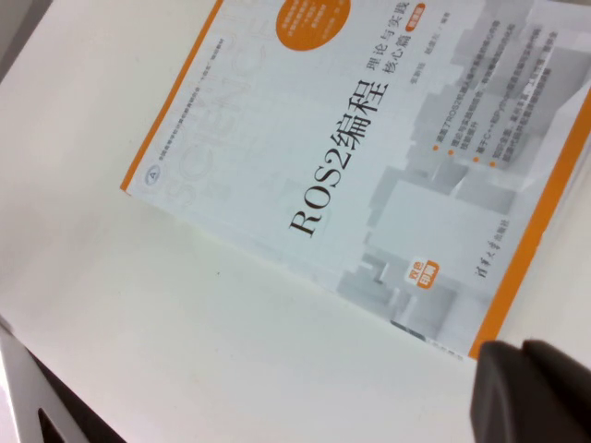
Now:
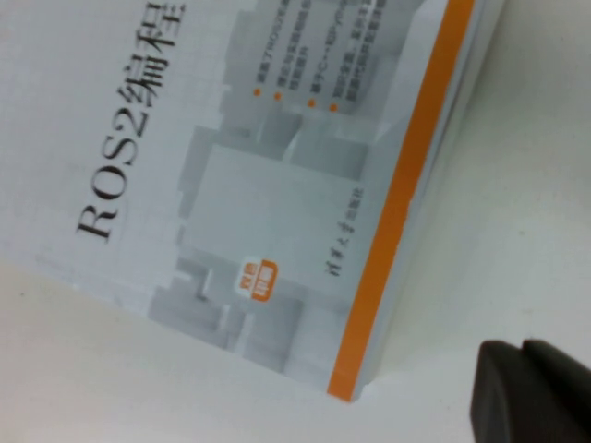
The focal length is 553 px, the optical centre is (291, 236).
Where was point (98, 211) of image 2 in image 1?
[307, 216]
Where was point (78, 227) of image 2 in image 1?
[291, 225]
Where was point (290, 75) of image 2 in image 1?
[462, 139]
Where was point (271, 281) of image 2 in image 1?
[433, 275]
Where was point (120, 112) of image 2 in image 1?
[331, 151]
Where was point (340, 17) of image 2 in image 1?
[503, 106]
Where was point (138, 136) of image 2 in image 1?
[343, 168]
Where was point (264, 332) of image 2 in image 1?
[424, 310]
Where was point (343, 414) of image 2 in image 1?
[464, 389]
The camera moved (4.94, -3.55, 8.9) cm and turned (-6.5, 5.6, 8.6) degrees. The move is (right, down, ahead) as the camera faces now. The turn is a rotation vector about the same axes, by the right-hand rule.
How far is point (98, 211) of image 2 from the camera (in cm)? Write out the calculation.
In image 1: (307, 216)
Lens distortion: small
Corrected for the turn = (307, 216) rotated by (6.5, -5.6, -8.6) degrees = (245, 155)
Disparity in x = 245 - 98 = 147 px
Pixels from centre = 245 - 291 = -46 px
Depth = (focal length × move right - pixels from centre × move ahead) / disparity = (553 × 4.94 - (-46) × 8.9) / 147 = (2731.82 - (-409.4)) / 147 = 3141.22 / 147 = 21.4 cm
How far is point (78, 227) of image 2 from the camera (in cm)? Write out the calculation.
In image 1: (291, 225)
Lens distortion: small
Corrected for the turn = (291, 225) rotated by (6.5, -5.6, -8.6) degrees = (230, 166)
Disparity in x = 230 - 78 = 152 px
Pixels from centre = 230 - 291 = -61 px
Depth = (focal length × move right - pixels from centre × move ahead) / disparity = (553 × 4.94 - (-61) × 8.9) / 152 = (2731.82 - (-542.9)) / 152 = 3274.72 / 152 = 21.5 cm
